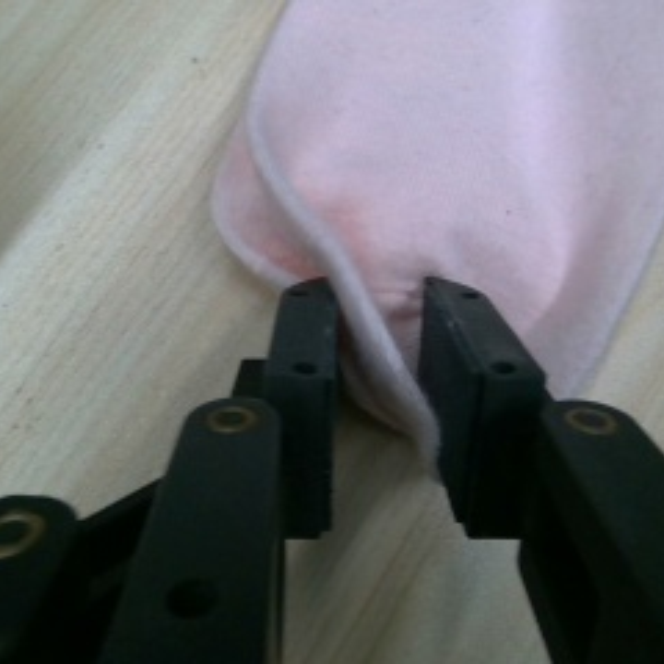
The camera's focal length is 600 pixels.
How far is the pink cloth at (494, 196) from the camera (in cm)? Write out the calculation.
Real span ≈ 7.9 cm
Endpoints: (250, 101), (649, 257)
Span in the image = √((649 − 250)² + (257 − 101)²) = 428 px
Distance from the camera = focal length × real span / span in the image = 600 × 7.9 / 428 = 11.1 cm
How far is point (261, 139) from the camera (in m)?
0.104
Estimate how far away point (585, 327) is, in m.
0.107
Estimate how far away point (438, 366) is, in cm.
9.0
